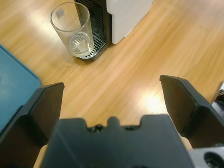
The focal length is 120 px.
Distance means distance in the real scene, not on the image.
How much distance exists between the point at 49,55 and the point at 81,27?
5.98 inches

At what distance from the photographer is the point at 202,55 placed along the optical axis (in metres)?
0.339

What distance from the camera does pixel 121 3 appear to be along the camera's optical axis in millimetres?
247

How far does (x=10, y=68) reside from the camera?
0.312 m

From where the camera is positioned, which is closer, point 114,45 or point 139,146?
point 139,146

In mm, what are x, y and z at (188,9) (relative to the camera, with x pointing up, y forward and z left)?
(232, 402, -238)

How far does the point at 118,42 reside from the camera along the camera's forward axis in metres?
0.351

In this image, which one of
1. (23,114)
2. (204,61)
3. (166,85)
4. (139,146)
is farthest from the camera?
(204,61)

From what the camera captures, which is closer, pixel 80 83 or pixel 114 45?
pixel 80 83

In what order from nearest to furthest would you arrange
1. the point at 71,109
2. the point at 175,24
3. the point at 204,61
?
the point at 71,109 < the point at 204,61 < the point at 175,24

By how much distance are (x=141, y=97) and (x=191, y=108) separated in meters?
0.219

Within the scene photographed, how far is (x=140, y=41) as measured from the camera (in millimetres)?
353

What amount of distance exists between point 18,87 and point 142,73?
0.999ft

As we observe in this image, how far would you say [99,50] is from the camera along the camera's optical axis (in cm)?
31.1

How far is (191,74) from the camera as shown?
318 millimetres

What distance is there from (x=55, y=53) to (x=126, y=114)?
9.50 inches

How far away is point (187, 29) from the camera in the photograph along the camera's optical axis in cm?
37.3

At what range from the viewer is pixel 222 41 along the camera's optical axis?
1.178ft

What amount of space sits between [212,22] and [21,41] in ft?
1.828

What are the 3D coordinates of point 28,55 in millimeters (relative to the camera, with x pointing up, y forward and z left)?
(76, 330, 220)

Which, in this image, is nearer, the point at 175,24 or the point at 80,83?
the point at 80,83

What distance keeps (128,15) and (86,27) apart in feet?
0.370

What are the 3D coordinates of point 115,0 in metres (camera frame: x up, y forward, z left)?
(0.145, 0.225, -0.005)
